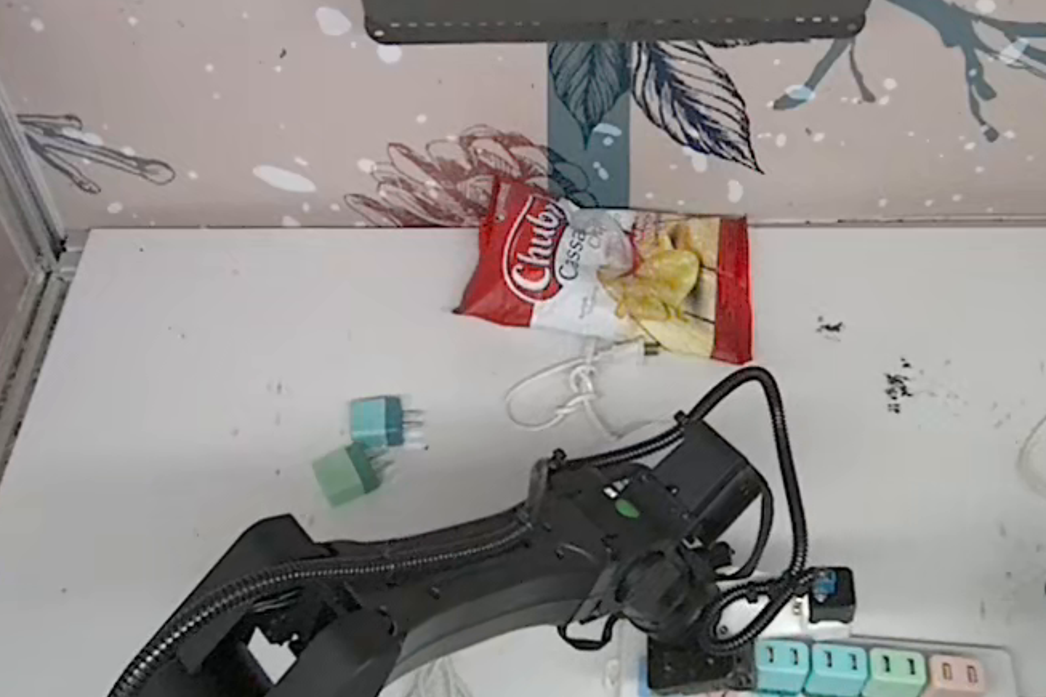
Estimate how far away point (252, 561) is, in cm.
52.6
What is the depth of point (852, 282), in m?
1.163
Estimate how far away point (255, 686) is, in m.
0.519
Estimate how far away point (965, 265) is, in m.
1.211
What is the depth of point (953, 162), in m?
1.224
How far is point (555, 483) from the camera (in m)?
0.676
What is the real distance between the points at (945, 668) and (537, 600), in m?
0.387
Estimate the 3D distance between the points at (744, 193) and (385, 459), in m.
0.490
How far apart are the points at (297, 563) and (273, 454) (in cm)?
56.8
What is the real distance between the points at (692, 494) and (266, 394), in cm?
52.5
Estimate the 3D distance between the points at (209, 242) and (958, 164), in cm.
79.8
